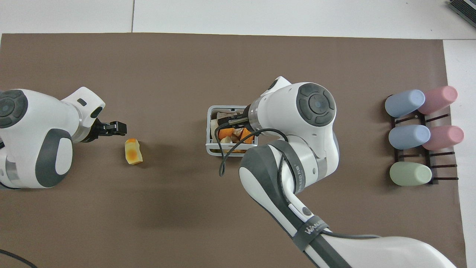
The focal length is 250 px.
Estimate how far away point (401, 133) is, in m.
0.81
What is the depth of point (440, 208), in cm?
85.4
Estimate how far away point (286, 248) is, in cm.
83.0
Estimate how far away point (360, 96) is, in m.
0.90
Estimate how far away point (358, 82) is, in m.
0.90
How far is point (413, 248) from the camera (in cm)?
33.2
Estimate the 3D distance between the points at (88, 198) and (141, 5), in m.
0.71
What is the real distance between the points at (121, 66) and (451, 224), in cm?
125.4
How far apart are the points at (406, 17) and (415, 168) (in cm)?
57.8
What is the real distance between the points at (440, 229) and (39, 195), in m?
1.33
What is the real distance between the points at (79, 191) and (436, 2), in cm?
145.8
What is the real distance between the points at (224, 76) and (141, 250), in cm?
64.5
